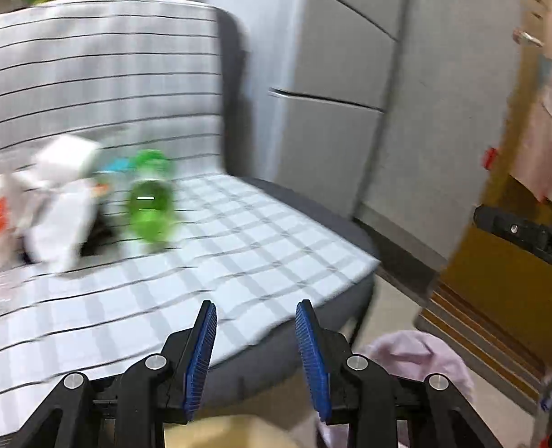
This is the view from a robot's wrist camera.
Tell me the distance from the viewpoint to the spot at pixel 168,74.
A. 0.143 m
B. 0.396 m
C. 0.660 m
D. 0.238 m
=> B.
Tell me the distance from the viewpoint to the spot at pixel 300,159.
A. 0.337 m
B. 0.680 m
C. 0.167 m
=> B.
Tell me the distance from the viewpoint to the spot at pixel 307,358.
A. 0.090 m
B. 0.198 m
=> A.
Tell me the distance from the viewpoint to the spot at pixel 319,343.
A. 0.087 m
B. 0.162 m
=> A.
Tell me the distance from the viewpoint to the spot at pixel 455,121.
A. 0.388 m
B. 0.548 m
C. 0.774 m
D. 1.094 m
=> C.
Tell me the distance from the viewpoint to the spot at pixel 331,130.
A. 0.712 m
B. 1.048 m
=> A.
